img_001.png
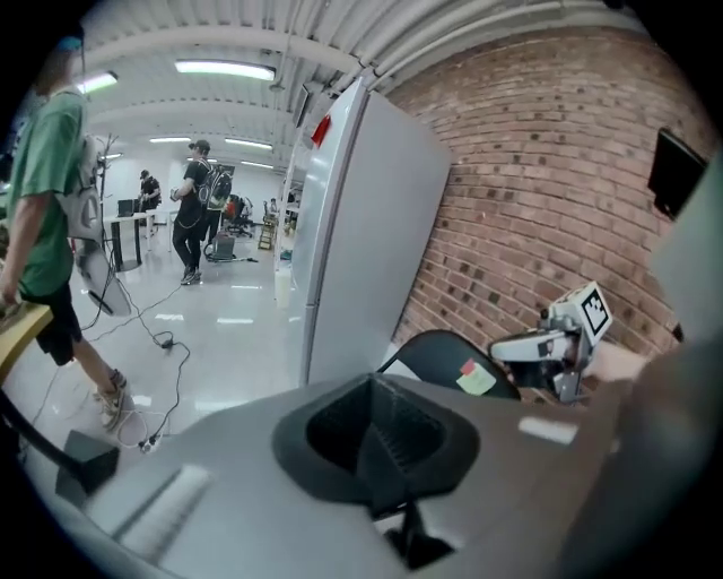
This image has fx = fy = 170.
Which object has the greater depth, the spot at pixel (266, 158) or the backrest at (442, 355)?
The spot at pixel (266, 158).
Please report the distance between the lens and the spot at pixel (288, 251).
184.1 centimeters.
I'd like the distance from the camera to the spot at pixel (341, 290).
68.5 centimeters.
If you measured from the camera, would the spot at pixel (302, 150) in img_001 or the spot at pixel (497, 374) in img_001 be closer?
The spot at pixel (497, 374) in img_001.
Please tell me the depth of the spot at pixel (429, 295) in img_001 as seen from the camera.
85.0 centimeters.
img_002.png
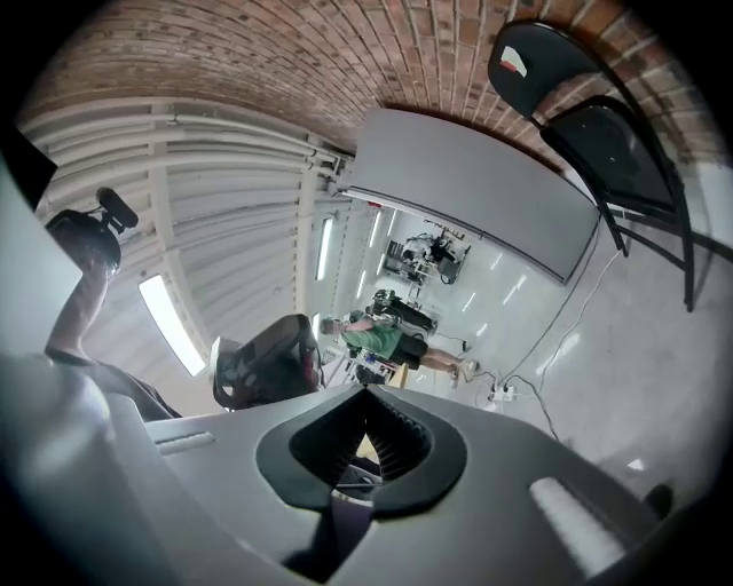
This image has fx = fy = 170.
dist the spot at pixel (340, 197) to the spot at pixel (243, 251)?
236.3 centimeters.
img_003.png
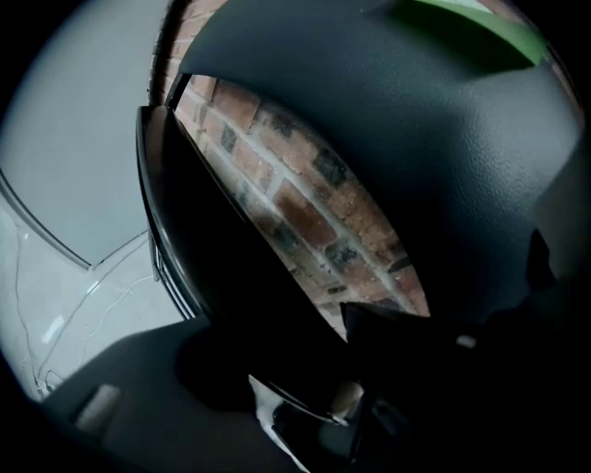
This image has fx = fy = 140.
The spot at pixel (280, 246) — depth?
23.9 centimeters.
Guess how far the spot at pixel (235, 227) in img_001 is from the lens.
356.1 centimeters.
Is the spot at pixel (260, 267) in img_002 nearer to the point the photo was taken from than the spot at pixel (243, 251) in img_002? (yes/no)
No.
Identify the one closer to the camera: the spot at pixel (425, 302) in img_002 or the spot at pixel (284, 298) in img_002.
The spot at pixel (284, 298) in img_002.
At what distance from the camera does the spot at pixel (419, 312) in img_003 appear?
15.2 centimeters.
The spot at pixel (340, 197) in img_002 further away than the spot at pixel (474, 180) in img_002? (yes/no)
Yes.
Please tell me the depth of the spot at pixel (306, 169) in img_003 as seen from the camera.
14.7 centimeters.
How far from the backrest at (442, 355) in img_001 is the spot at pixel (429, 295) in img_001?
42.6 centimeters.
